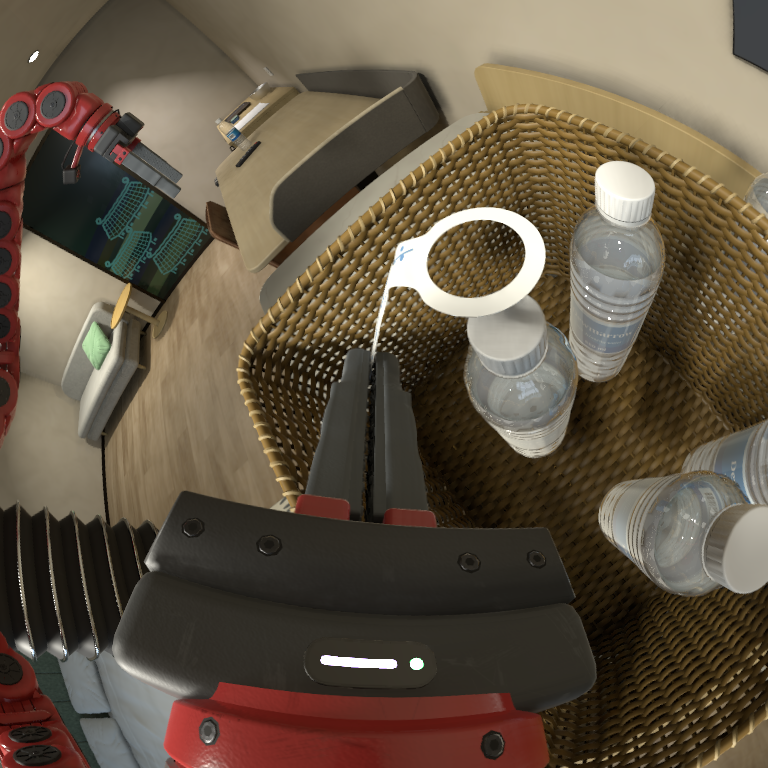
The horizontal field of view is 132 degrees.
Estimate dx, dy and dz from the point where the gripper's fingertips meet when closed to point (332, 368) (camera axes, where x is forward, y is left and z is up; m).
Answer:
(0.150, 0.043, 0.006)

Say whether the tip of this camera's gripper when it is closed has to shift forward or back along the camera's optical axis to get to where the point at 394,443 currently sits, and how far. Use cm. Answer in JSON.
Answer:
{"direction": "back", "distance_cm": 6.7}

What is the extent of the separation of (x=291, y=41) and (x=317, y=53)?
0.21m

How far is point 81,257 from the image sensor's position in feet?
7.46

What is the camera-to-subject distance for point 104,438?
3336 mm

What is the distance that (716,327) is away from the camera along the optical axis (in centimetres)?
17.6

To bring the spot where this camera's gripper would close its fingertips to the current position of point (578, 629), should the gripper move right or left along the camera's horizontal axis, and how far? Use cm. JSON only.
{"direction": "right", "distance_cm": 4.1}

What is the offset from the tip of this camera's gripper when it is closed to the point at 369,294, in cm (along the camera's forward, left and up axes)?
(11.8, 0.6, 6.9)

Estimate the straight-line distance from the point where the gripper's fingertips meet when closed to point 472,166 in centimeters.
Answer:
20.9

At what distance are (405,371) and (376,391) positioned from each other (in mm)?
239

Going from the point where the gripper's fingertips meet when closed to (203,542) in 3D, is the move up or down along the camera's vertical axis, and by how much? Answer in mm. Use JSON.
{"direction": "down", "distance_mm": 37}

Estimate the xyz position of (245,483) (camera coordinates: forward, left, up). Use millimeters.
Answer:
(1748, 795, -571)

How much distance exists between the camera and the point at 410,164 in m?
0.55

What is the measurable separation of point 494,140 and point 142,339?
4.42 m

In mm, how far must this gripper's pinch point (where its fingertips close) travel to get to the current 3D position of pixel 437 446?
219

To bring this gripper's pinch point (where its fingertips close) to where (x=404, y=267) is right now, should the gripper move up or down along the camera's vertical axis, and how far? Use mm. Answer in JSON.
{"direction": "up", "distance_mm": 34}

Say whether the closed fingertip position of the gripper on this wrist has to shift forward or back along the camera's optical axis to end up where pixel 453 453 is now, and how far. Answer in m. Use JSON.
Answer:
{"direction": "forward", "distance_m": 0.184}

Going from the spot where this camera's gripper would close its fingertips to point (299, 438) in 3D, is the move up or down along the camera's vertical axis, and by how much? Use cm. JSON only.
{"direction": "down", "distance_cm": 5.0}

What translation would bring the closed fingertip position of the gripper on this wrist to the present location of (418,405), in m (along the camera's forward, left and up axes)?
(0.223, -0.047, -0.034)

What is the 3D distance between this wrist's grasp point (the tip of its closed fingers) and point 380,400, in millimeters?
47
